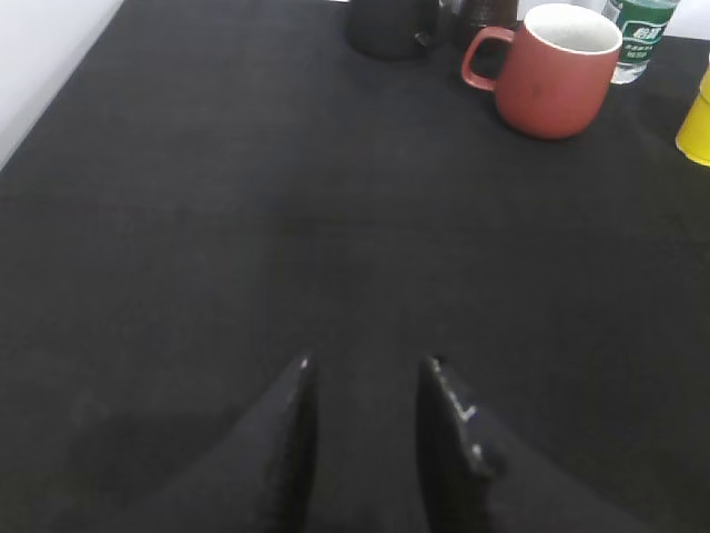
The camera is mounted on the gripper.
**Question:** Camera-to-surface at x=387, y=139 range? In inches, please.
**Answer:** 18.1

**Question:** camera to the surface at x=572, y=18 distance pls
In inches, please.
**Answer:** 18.7

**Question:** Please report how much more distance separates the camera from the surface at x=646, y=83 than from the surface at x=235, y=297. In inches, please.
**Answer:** 8.2

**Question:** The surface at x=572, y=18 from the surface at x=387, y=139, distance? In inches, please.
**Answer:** 7.6

